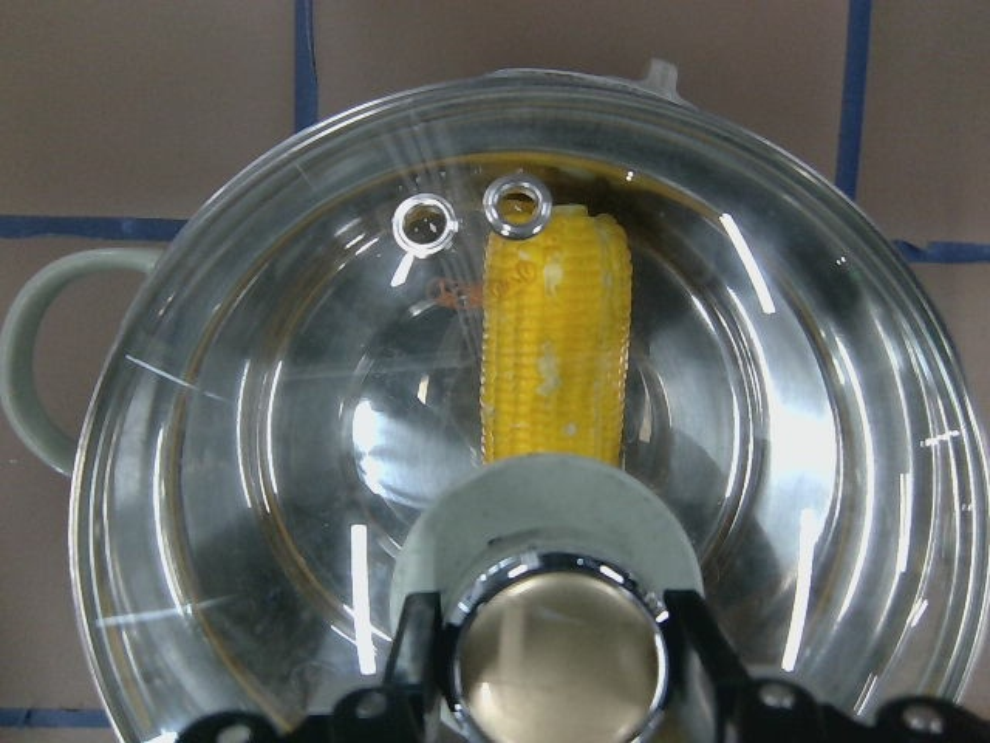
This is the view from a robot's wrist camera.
<question>What horizontal-and-vertical displacement aligns the gripper with the corn? Report lengths in inches. Say it as you would aloud.</question>
<answer>zero inches to the right / three inches up</answer>
<question>alignment move for the lid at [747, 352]? Report lengths in inches. Say it as you would aloud.</question>
<answer>three inches to the right / two inches up</answer>
<question>What distance separates the lid from the camera? Report lengths in inches. Say it as you would aloud.</question>
<answer>ten inches</answer>
<question>Along the approach axis only, how far from the fingertips to the corn? Report lengths in inches. Say it as you would aloud.</question>
<answer>three inches</answer>
